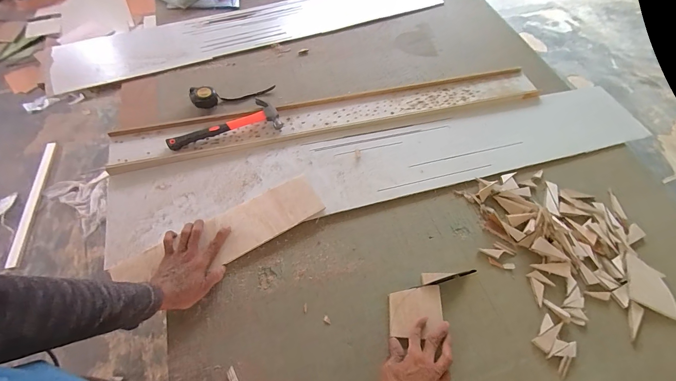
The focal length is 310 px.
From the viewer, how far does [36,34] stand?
1.993m

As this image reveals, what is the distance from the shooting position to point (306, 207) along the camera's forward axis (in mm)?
678

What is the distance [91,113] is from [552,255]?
218.6 centimetres

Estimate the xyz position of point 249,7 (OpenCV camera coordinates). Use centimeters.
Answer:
(-30.3, -62.2, 105.6)

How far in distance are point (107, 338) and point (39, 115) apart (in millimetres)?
1311

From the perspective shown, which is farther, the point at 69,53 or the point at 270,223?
the point at 69,53

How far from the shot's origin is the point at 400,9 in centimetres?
107.8

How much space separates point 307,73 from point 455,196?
548 millimetres

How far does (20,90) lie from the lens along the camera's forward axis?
173.0 cm

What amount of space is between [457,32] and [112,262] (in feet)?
3.810

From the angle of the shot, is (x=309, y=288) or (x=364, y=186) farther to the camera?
(x=364, y=186)

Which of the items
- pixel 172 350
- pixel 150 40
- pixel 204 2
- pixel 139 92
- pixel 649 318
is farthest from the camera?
pixel 204 2

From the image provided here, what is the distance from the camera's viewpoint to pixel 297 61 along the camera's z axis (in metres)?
0.946

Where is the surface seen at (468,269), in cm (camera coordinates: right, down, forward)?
(26.9, 16.3, 63.9)

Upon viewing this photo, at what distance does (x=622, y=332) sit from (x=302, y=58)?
0.998 meters

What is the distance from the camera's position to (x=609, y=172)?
2.547 feet

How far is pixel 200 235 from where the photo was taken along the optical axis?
1.938 ft

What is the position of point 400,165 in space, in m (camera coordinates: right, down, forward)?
(0.153, -0.061, 0.754)

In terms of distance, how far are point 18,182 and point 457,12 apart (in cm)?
206.1

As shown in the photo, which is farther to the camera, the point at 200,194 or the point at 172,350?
the point at 200,194

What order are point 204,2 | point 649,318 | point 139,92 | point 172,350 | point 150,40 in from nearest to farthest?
point 172,350
point 649,318
point 139,92
point 150,40
point 204,2

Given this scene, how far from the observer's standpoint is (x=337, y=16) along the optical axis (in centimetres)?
103.7

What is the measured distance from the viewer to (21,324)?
1.132 feet
